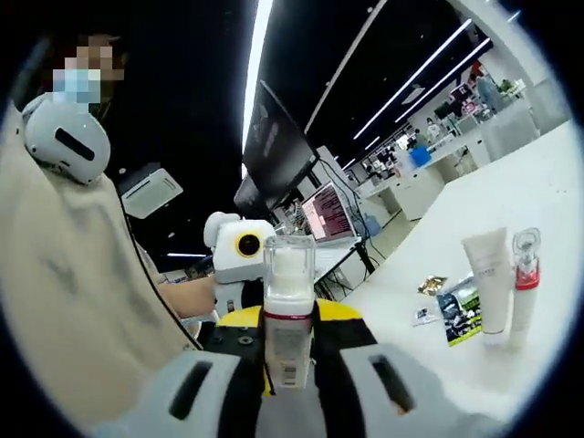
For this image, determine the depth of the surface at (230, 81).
1.700 meters.
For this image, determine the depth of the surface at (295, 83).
2.294 meters.
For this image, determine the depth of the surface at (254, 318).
0.089 meters.
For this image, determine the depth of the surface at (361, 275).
2.068 meters.
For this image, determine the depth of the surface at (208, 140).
2.459 meters.
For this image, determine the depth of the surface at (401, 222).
3.000 meters.
